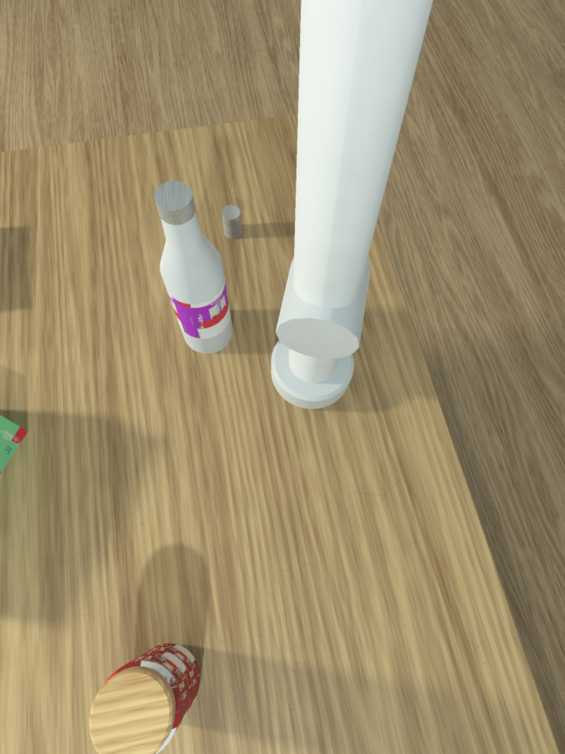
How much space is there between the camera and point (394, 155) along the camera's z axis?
1924 millimetres

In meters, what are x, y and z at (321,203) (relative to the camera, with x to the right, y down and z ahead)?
(0.023, -0.101, 0.287)

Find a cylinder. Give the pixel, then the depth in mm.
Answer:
[232, 222], 622 mm

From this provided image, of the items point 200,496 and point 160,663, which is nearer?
point 160,663

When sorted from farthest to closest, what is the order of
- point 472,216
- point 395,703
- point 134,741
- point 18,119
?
point 18,119
point 472,216
point 395,703
point 134,741

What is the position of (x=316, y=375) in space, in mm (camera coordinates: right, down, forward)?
(36, -1, 520)

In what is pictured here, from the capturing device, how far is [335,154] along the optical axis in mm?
251

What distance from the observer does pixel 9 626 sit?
0.475 meters

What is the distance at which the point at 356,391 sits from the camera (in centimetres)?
57.5

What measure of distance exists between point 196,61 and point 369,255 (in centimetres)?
194.4

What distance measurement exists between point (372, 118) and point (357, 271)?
133mm

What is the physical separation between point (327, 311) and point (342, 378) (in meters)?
0.167

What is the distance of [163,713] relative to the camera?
340mm

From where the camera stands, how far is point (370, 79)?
0.212 metres

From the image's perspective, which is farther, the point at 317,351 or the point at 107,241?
the point at 107,241

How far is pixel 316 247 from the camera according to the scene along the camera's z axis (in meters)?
0.325

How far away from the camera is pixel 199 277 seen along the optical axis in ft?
1.482

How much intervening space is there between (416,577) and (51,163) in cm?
71.6
